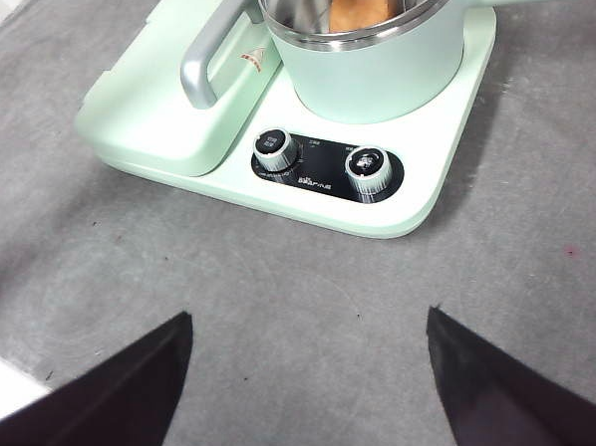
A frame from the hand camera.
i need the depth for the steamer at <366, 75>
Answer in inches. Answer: 12.9
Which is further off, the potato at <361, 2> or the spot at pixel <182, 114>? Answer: spot at pixel <182, 114>
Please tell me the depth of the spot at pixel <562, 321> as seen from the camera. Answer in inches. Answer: 12.2
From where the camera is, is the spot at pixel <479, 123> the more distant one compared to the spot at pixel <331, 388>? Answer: Yep.
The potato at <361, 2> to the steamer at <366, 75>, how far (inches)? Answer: 2.1
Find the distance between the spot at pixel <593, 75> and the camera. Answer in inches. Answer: 15.7
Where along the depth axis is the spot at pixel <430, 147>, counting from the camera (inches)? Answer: 13.6
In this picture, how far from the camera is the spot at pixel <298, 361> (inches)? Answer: 13.8
